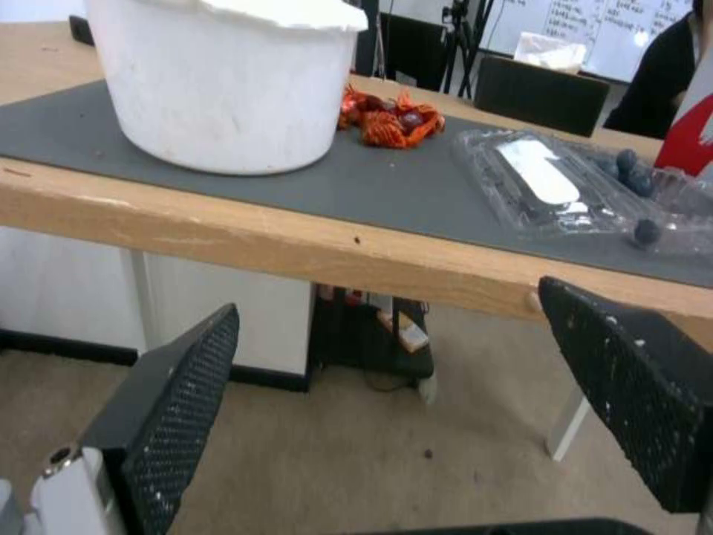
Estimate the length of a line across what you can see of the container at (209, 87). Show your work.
Real size ≈ 17.1 cm
Edge pixels: (108, 87), (342, 87)
Size in the image = 342 - 108 = 234 px
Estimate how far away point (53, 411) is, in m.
0.987
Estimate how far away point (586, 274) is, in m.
0.251
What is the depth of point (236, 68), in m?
0.229
